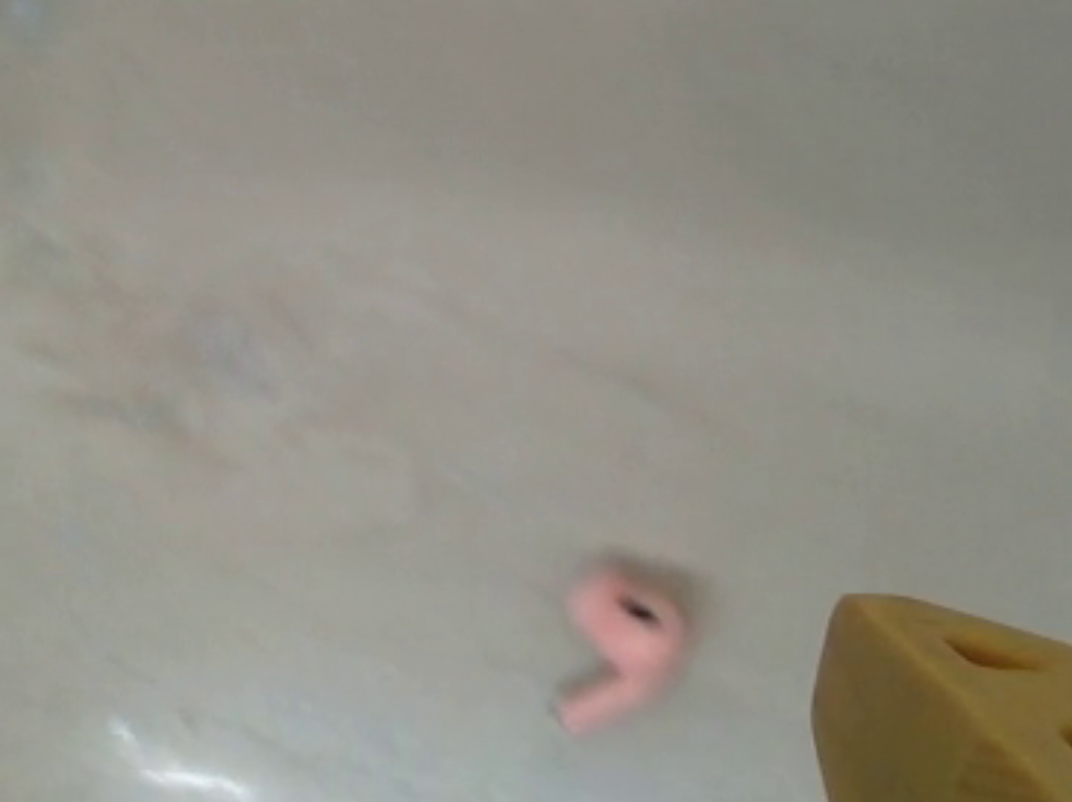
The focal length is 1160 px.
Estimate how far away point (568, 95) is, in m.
0.24
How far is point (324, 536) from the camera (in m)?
0.24
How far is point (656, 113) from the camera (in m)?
0.23
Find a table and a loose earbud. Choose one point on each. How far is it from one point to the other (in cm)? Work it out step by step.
Table: at (685, 124), depth ~ 22.8 cm
Loose earbud: at (618, 638), depth ~ 20.9 cm
Offset across the image ~ 9.6 cm
Depth offset = 22.8 - 20.9 = 1.9 cm
Distance = sqrt(offset across the image**2 + depth offset**2) = sqrt(9.6**2 + 1.9**2) = 9.8 cm
